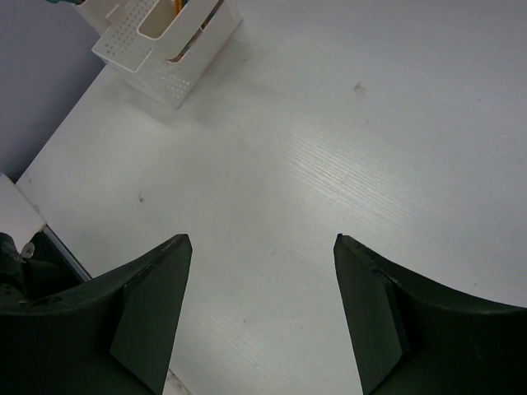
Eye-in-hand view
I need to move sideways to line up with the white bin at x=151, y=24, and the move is 14.6 cm left.
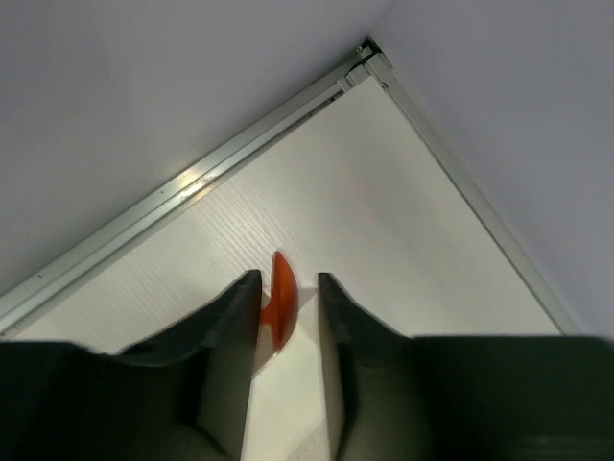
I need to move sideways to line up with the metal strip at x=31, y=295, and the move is 21.9 cm left.
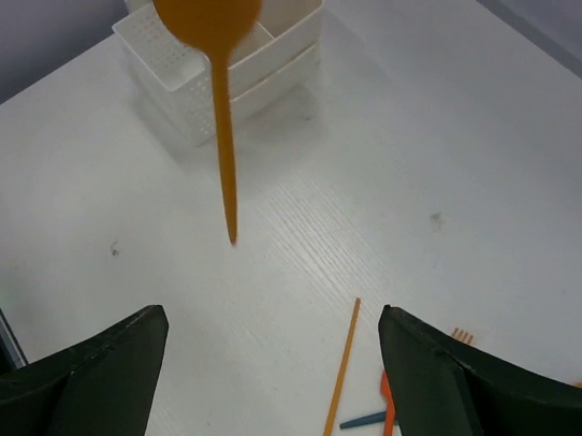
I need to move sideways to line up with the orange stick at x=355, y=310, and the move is 8.5 cm right.
